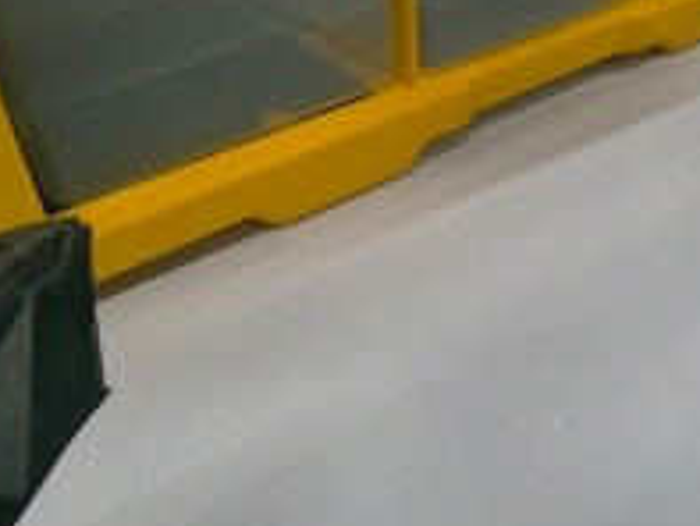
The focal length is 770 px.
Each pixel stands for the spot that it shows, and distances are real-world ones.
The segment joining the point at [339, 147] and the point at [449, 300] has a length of 2.4 inches.
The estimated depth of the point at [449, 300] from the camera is 8.2 inches.
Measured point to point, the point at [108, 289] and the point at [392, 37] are 4.5 inches apart.
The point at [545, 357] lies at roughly 7.5 inches from the camera.
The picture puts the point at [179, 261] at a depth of 9.1 inches.
